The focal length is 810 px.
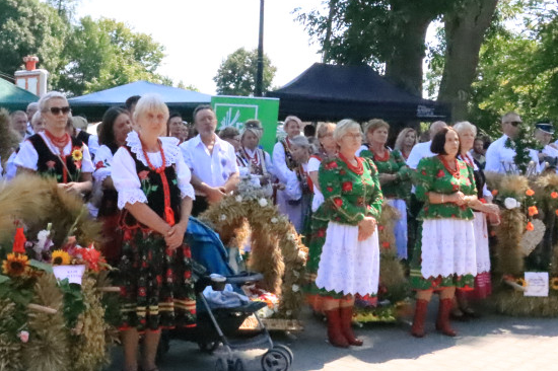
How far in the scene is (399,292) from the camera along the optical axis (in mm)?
8103

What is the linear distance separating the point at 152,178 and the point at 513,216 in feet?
15.2

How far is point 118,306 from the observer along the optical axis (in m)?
5.33

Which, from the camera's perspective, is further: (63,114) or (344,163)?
(344,163)

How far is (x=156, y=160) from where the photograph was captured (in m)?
5.37

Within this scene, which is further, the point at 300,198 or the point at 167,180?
the point at 300,198

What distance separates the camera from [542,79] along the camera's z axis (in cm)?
2910

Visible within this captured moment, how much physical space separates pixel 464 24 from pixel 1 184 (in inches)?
605

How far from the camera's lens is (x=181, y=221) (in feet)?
17.8

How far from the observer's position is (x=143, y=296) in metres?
5.33

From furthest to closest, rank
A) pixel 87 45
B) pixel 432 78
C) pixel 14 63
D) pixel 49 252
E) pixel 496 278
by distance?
1. pixel 87 45
2. pixel 14 63
3. pixel 432 78
4. pixel 496 278
5. pixel 49 252

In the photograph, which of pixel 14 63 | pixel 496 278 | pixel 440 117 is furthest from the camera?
pixel 14 63

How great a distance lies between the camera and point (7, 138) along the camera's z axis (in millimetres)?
7017

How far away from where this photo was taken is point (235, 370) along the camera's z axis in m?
5.61

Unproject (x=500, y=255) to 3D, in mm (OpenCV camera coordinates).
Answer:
(2290, 720, 8777)

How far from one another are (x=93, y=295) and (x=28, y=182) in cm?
85

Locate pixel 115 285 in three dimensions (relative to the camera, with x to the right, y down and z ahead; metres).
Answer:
(-1.09, 0.67, 5.36)

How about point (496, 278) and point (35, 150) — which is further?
point (496, 278)

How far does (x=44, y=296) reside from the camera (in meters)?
4.97

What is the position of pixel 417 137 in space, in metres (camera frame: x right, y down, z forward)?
(1.92, -0.68, 11.49)

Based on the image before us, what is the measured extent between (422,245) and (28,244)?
3.83 meters

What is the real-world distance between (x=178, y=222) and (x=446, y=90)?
1427cm

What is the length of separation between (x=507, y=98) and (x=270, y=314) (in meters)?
27.5
